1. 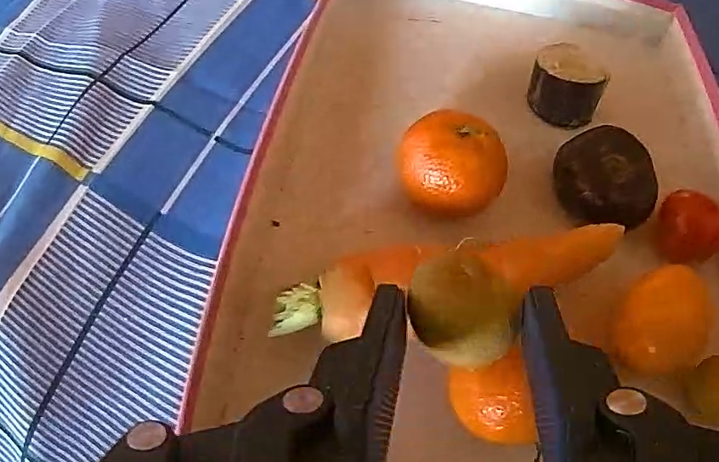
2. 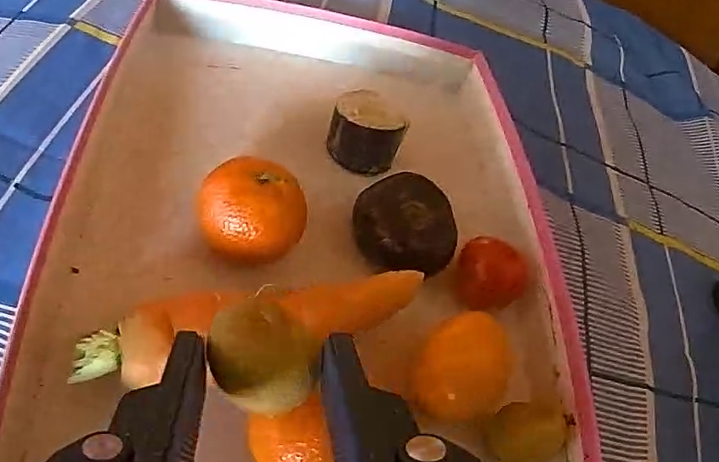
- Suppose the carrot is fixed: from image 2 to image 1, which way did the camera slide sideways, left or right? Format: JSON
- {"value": "left"}
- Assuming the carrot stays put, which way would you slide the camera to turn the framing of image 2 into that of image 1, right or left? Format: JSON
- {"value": "left"}
